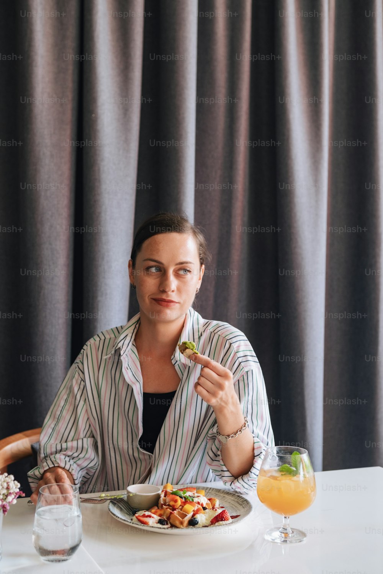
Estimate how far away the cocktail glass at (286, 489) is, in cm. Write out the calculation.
Endpoints: (287, 446), (287, 544)
True span: about 17.2 cm
Apparent span = 544 - 446 = 98 px
Focal length: about 550 px
Depth = focal length * true span / apparent span = 550 * 17.2 / 98 = 96.5 cm
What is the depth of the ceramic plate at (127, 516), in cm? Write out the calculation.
Endpoints: (118, 520), (250, 502)
True span: about 25.2 cm
Apparent span = sqrt((250 - 118)^2 + (520 - 502)^2) = 133 px
Depth = focal length * true span / apparent span = 550 * 25.2 / 133 = 104.2 cm
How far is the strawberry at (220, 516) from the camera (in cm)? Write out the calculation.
Endpoints: (210, 523), (228, 513)
True span: about 3.8 cm
Apparent span = sqrt((228 - 210)^2 + (523 - 513)^2) = 21 px
Depth = focal length * true span / apparent span = 550 * 3.8 / 21 = 99.5 cm
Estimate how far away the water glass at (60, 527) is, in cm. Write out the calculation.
Endpoints: (56, 483), (56, 562)
True span: about 12.1 cm
Apparent span = 562 - 483 = 79 px
Depth = focal length * true span / apparent span = 550 * 12.1 / 79 = 84.2 cm
